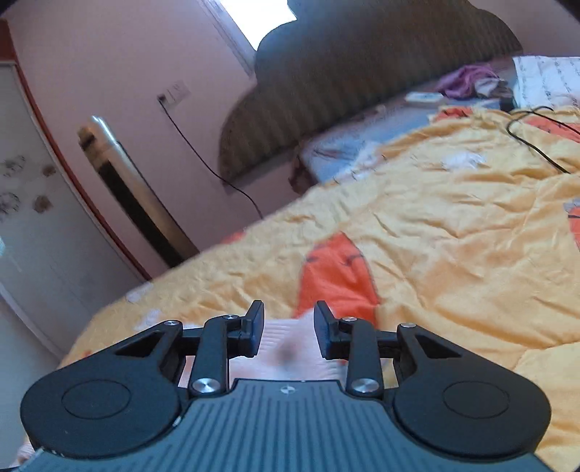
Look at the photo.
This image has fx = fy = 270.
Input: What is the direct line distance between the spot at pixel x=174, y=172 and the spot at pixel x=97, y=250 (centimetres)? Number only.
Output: 58.5
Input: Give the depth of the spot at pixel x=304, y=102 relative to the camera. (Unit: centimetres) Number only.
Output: 105.2
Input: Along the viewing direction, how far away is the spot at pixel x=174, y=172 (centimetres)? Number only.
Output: 117.2
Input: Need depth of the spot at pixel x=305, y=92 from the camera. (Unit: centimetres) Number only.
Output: 103.3
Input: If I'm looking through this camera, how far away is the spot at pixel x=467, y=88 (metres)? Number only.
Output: 0.571
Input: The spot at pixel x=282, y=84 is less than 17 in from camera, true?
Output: No
